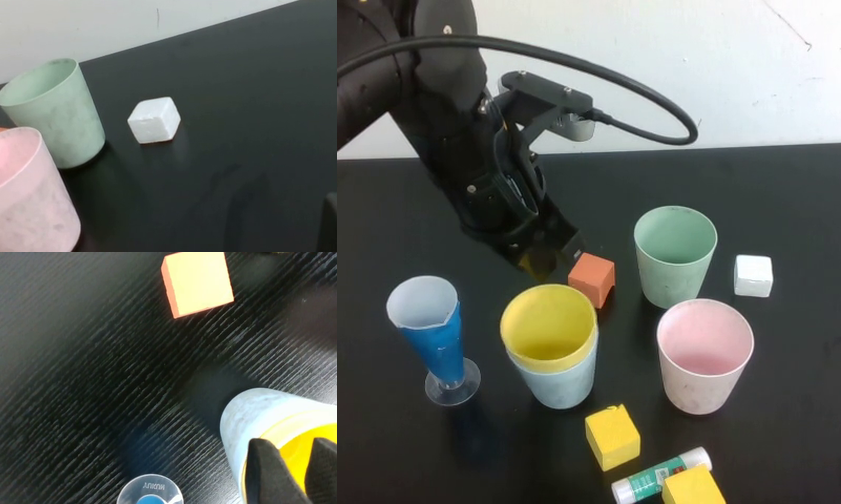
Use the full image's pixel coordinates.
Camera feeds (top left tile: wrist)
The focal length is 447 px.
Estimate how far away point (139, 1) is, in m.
0.607
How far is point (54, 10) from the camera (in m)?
0.640
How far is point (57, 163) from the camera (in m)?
0.414
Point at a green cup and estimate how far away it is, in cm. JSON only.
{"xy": [58, 111], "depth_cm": 38.3}
